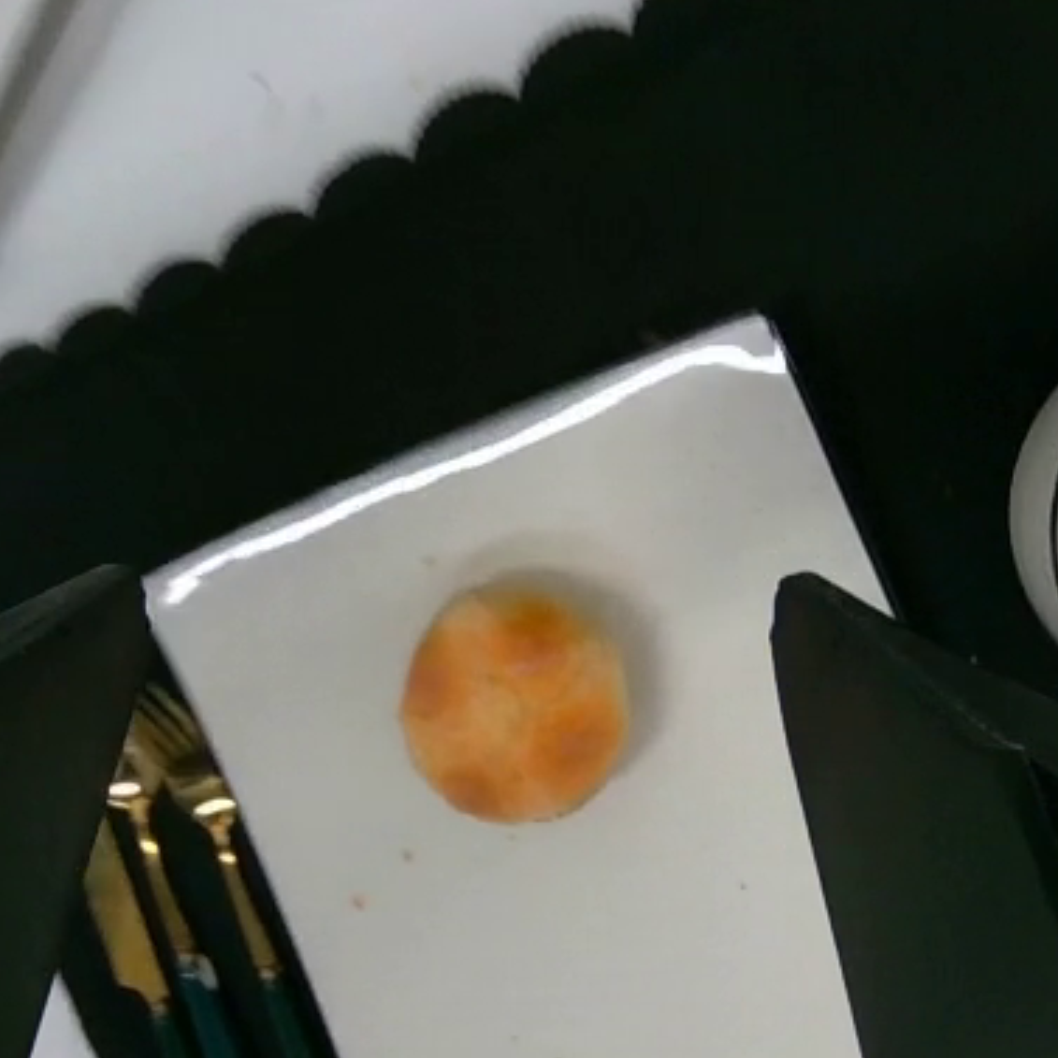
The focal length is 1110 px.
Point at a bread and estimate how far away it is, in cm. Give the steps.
Location: (512, 714)
Edge pixels: (480, 817), (553, 599)
Apparent span = √((553 - 480)² + (817 - 599)²) = 230 px
True span ≈ 6.4 cm
Distance from the camera = focal length × true span / apparent span = 1110 × 6.4 / 230 = 30.9 cm
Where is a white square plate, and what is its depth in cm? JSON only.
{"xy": [613, 966], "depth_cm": 33.3}
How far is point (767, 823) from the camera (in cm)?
32.0
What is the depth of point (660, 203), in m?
0.32
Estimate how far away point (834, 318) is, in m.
0.31
